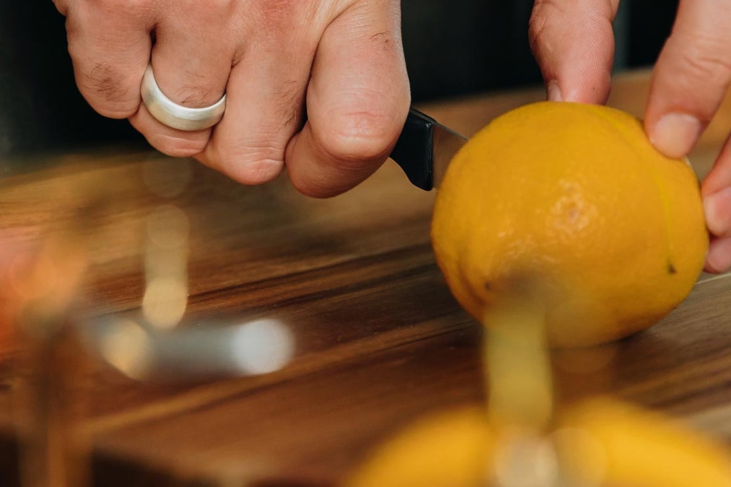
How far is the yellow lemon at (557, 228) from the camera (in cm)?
70.4
